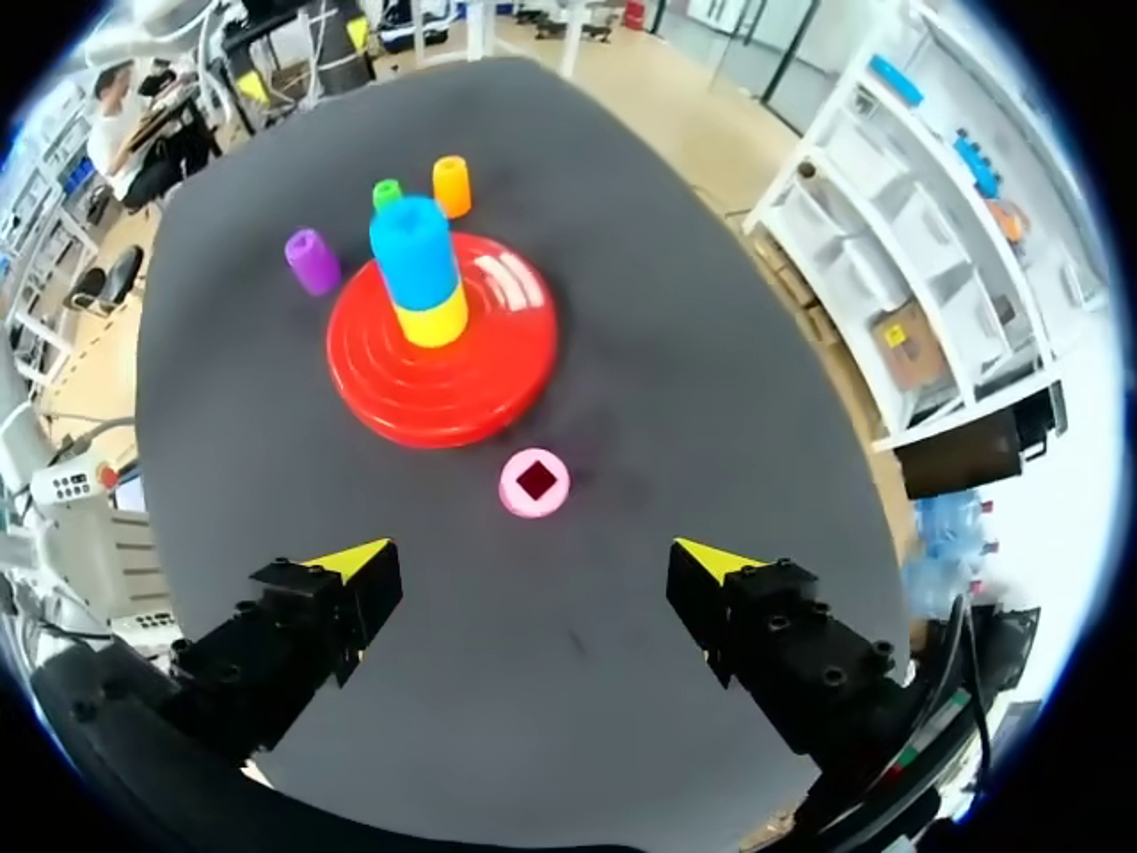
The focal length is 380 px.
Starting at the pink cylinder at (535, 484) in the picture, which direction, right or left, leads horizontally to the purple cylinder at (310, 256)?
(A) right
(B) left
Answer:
(B) left
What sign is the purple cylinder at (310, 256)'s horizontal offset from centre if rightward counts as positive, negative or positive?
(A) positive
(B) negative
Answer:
(B) negative
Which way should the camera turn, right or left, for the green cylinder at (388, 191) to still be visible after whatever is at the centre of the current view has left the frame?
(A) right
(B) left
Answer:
(B) left
